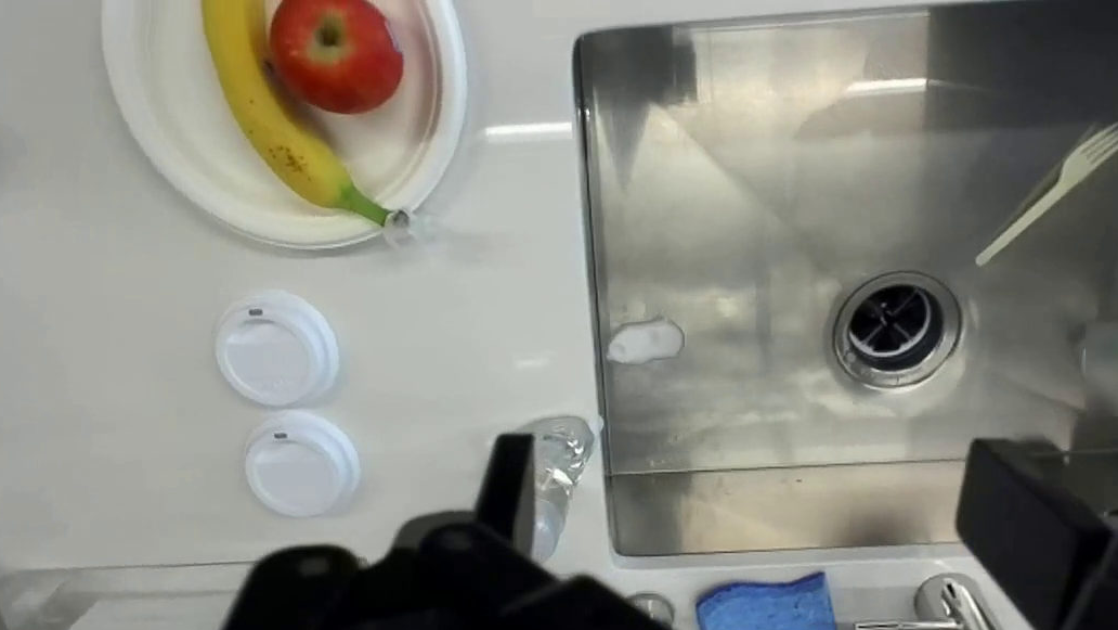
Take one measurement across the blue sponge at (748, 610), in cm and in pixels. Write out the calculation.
Physical span ≈ 11.0 cm
Endpoints: (697, 614), (831, 605)
Span in the image = sqrt((831 - 697)^2 + (614 - 605)^2) = 134 px
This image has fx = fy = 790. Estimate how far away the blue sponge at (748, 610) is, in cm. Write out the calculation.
Depth = focal length * physical span / span in the image = 790 * 11.0 / 134 = 64.9 cm
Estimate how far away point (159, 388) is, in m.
0.612
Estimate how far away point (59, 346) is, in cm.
60.1
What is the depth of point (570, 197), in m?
0.542
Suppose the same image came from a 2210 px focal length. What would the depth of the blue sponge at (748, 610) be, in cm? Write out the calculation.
Depth = focal length * physical span / span in the image = 2210 * 11.0 / 134 = 181.4 cm
